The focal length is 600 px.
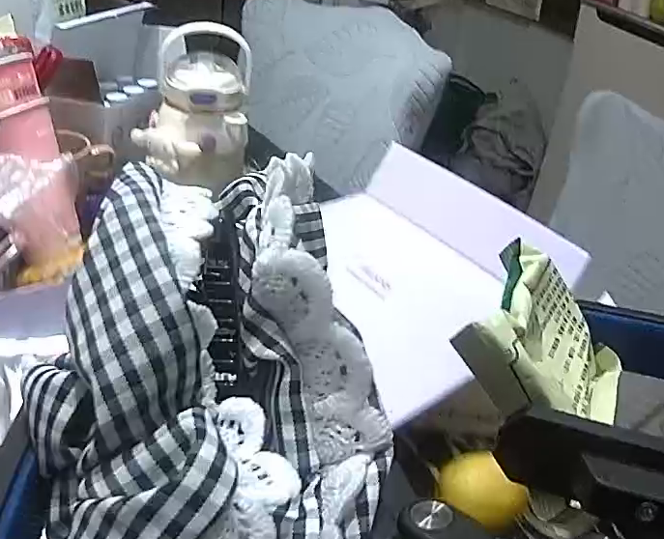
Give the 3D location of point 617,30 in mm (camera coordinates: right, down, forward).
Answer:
(909, -683, 1552)

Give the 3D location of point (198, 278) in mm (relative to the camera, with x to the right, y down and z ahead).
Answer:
(-20, 1, 89)

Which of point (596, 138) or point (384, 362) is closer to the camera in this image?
point (384, 362)

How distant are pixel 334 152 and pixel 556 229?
1.033ft

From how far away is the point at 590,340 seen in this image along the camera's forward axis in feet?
0.57

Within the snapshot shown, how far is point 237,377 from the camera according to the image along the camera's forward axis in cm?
9.0

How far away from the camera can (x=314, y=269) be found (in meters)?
0.09

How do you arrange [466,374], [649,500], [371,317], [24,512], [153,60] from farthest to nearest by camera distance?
[153,60], [371,317], [466,374], [649,500], [24,512]

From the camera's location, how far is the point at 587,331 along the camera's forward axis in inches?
6.50

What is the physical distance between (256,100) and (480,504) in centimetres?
74.8

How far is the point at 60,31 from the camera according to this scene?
539 millimetres

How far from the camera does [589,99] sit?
69.2 centimetres

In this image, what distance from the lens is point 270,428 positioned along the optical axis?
86 millimetres

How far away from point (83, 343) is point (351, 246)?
40.6 cm

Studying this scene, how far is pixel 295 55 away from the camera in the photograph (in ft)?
2.86

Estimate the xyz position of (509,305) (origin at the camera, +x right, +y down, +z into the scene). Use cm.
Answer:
(4.7, 0.9, 15.0)

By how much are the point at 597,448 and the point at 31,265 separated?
43.0cm

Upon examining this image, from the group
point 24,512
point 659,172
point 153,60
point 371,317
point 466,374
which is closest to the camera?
point 24,512

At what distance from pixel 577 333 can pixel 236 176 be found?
508 millimetres

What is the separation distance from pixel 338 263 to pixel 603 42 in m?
1.58

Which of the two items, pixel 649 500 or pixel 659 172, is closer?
pixel 649 500

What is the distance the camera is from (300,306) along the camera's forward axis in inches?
3.63

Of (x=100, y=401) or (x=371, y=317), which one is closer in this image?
(x=100, y=401)
